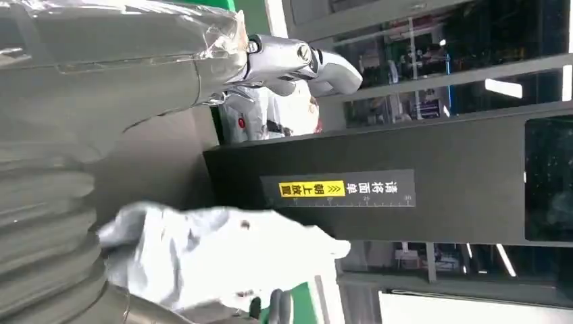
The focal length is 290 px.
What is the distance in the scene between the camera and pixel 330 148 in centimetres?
35.7

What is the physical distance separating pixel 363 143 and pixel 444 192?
0.347ft

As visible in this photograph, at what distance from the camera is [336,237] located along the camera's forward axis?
39.0 centimetres

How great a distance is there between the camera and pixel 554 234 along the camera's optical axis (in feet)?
0.994

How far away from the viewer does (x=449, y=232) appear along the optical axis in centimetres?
33.4

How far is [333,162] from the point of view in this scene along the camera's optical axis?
36.1cm

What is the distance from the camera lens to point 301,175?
0.381 m

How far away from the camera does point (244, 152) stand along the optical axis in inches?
15.91

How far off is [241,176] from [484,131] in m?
0.300

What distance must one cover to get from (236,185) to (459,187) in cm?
28.7

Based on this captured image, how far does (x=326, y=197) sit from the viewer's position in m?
0.378

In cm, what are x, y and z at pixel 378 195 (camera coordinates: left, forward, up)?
(-10.6, 35.2, -4.0)

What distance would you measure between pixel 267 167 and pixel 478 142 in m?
0.250

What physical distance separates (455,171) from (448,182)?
1.5 centimetres

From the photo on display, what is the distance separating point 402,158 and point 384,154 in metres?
0.020

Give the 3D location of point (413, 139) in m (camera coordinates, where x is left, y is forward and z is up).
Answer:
(-0.136, 0.321, 0.026)

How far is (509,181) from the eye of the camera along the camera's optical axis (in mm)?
298

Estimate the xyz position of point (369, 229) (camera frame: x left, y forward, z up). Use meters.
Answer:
(-0.100, 0.370, -0.085)
